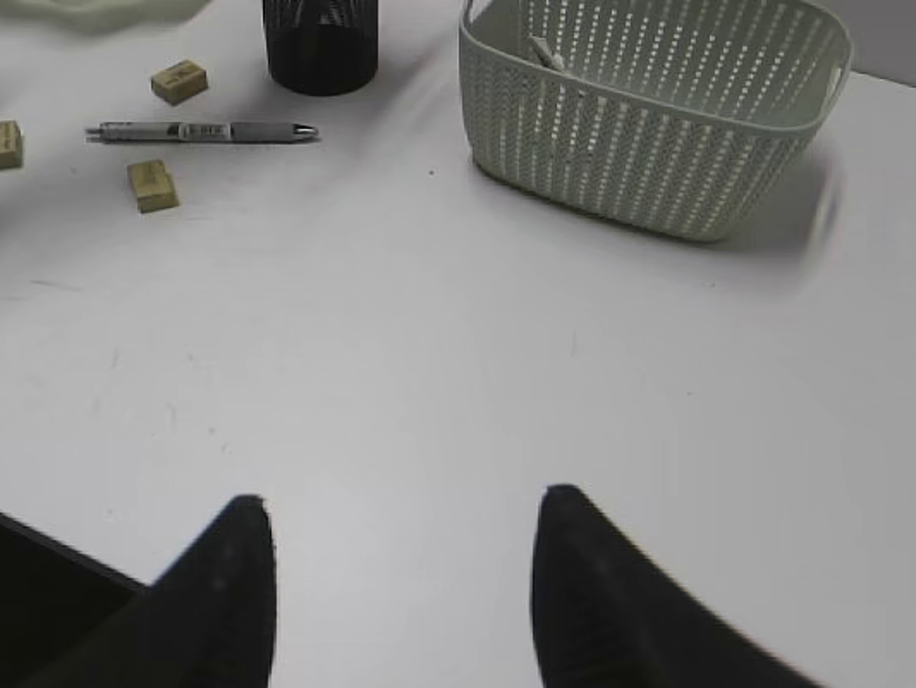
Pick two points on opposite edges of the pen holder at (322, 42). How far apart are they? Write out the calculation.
Actual size ~ 7.4 cm
Edge pixels: (267, 48), (377, 48)
Apparent size = 377 - 267 = 110 px
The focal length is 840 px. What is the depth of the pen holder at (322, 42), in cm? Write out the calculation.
Distance = focal length * actual size / apparent size = 840 * 7.4 / 110 = 56.5 cm
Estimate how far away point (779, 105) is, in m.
0.530
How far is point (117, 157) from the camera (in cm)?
53.0
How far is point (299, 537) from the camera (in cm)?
37.1
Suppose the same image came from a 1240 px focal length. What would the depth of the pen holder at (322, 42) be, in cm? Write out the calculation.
Distance = focal length * actual size / apparent size = 1240 * 7.4 / 110 = 83.4 cm
